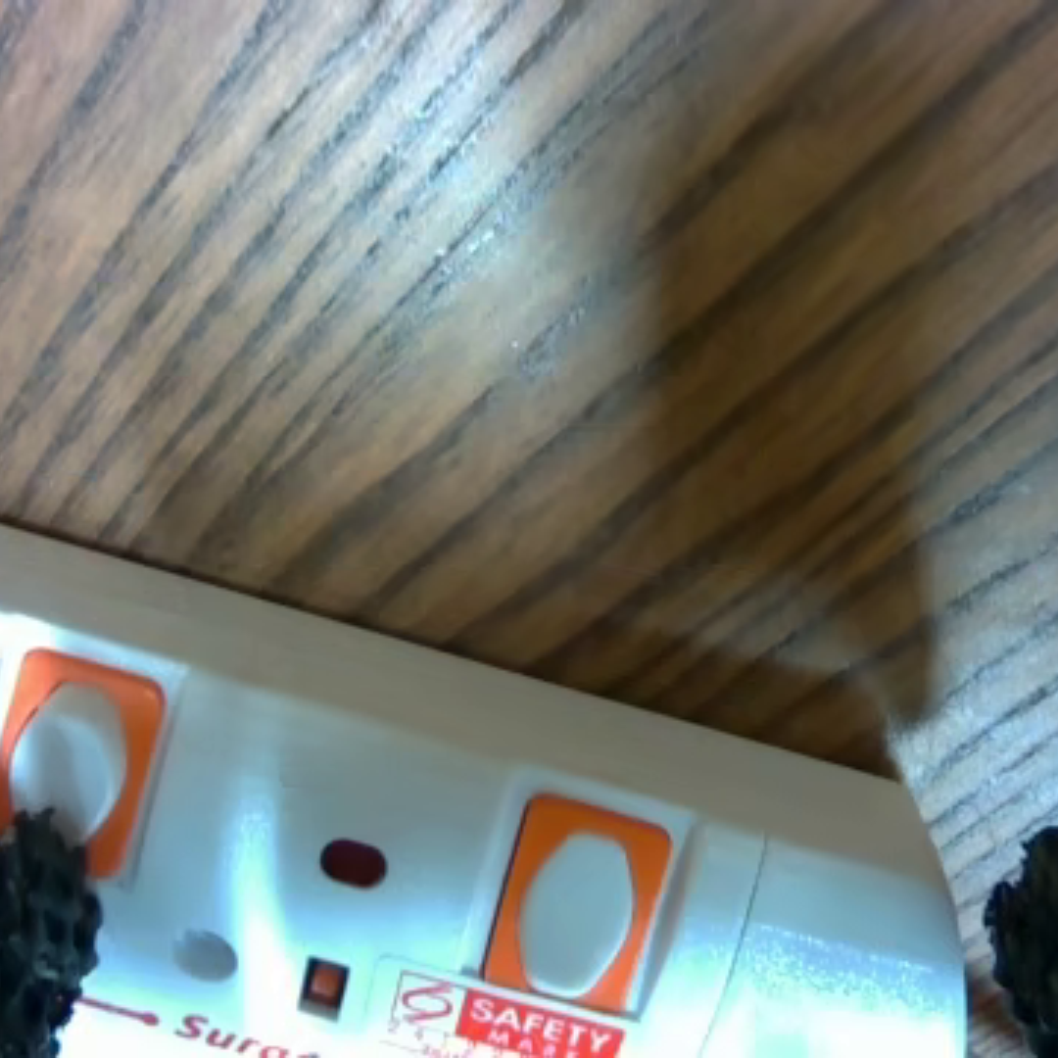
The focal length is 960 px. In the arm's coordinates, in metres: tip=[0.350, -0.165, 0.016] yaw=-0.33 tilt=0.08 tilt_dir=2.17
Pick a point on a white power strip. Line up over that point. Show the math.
White power strip: at (439, 856)
Spot straight below the gripper: (556, 872)
Error right in the picture ~ -0.012 m
Error up in the picture ~ 0.000 m
Picture right, in the arm's axes = (cos(yaw), sin(yaw)) = (cos(-0.33), sin(-0.33)) = (0.946, -0.324)
Picture up, in the arm's axes = (-sin(yaw), cos(yaw)) = (0.324, 0.946)
Move = error right * picture right + error up * picture up = -0.012 * (0.946, -0.324) + 0.000 * (0.324, 0.946) = (-0.011, 0.004) m
New position = tip + move = (0.350, -0.165) + (-0.011, 0.004) = (0.339, -0.161) m
Length of the move = sqrt((-0.011)**2 + 0.004**2) = 0.012 m
Lined up already (within 0.02 m)? 0.012 < 0.02, so yes
